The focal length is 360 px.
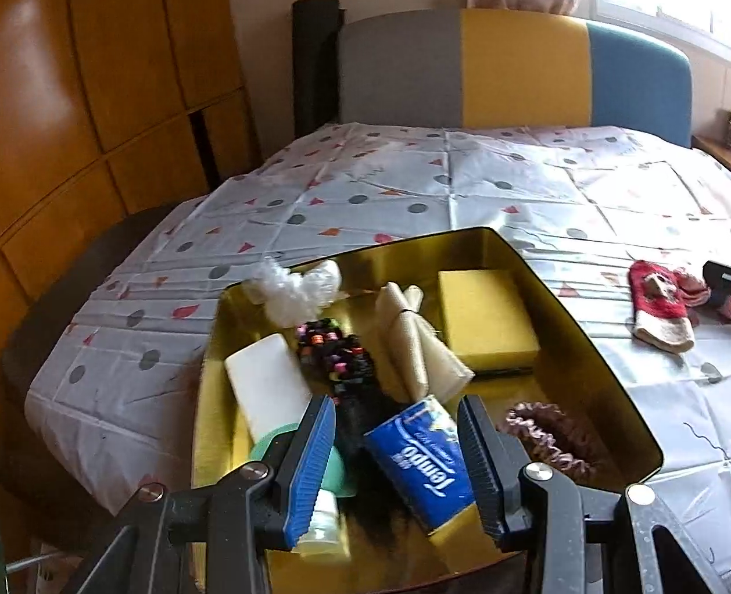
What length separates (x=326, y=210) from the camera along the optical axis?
1.715 ft

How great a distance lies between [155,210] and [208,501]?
848 millimetres

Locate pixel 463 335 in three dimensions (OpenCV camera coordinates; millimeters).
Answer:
(73, 28, 258)

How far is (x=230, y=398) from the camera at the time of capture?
0.278 metres

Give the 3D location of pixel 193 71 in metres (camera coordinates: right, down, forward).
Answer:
(-0.609, -0.772, 0.947)

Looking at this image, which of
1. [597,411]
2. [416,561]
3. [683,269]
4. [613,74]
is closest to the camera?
[416,561]

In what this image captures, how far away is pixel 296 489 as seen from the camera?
7.0 cm

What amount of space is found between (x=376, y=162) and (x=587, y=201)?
0.377m

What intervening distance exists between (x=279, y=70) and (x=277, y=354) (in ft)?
4.428

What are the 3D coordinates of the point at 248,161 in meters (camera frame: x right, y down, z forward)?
(-0.486, -0.557, 1.345)

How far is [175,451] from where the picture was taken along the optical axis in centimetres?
25.1

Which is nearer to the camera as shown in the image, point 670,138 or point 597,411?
point 597,411

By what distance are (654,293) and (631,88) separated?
2.746ft

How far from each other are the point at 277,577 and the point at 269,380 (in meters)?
0.150

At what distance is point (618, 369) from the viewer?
0.246 m

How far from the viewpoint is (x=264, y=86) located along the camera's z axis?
4.119 ft

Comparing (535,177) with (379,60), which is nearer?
(535,177)

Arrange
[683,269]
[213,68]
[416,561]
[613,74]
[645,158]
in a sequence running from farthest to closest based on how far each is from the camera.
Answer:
[213,68], [613,74], [645,158], [683,269], [416,561]

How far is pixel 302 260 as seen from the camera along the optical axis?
1.400 feet

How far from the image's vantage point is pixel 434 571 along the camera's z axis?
0.532 feet

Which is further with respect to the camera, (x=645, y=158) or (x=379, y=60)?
(x=379, y=60)

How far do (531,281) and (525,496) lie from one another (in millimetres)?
243

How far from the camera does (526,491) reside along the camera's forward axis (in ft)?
0.213
